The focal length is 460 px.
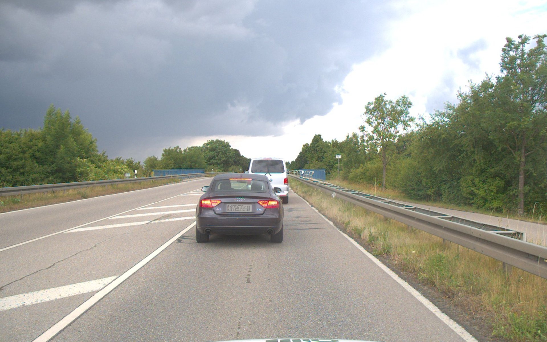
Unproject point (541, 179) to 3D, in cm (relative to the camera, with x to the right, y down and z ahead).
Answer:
(923, 36, 1612)

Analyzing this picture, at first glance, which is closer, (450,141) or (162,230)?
(162,230)

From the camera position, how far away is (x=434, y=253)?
23.9 feet

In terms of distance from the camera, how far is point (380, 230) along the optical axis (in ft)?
31.1

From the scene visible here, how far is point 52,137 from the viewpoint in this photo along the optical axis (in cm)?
2941

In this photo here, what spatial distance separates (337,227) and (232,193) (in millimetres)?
4254

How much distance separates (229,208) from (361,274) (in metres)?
3.05

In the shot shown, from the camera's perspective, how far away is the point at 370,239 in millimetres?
9320

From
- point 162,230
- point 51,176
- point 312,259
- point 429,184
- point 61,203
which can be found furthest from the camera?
point 51,176

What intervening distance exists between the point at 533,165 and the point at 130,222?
1375 centimetres

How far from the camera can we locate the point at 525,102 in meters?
16.8

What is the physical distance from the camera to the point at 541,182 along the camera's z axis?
16.1 meters

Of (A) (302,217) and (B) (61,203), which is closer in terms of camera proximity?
(A) (302,217)

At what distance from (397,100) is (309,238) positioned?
22.2 m

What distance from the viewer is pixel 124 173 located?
121 feet

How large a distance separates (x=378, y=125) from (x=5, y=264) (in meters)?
25.6

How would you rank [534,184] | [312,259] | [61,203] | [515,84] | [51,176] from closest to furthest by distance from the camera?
[312,259], [515,84], [534,184], [61,203], [51,176]

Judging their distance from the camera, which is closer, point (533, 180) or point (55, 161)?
point (533, 180)

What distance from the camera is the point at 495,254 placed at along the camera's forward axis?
551 cm

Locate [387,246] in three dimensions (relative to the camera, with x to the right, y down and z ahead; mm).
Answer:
(1982, 1354, 8294)

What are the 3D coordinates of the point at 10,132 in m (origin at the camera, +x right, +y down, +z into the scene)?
(-16.25, -2.08, 28.00)

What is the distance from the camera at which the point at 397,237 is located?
350 inches

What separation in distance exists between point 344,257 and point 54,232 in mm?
7102
